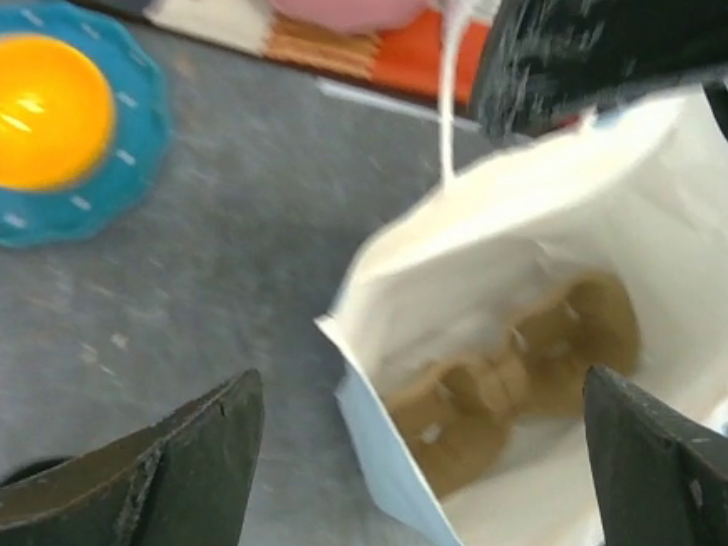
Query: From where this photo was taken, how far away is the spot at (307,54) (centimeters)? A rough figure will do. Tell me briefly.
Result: The camera sees the spot at (307,54) at a depth of 56 cm.
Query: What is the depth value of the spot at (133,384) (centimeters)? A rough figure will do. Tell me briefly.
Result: The spot at (133,384) lies at roughly 50 cm from the camera.
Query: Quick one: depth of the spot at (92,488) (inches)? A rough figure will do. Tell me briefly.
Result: The camera sees the spot at (92,488) at a depth of 3 in.
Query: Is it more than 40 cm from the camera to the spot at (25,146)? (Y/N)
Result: Y
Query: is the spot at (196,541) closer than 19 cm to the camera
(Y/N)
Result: Y
